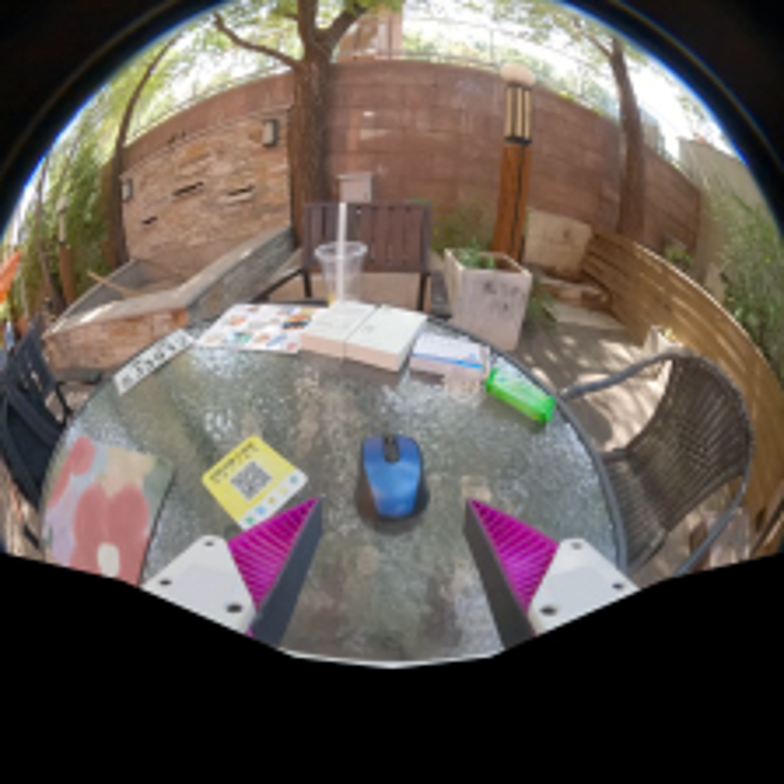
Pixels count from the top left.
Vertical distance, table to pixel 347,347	1.7 centimetres
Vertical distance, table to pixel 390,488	3.1 centimetres
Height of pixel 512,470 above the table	0.0 centimetres
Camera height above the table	24.3 centimetres
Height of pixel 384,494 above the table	2.9 centimetres
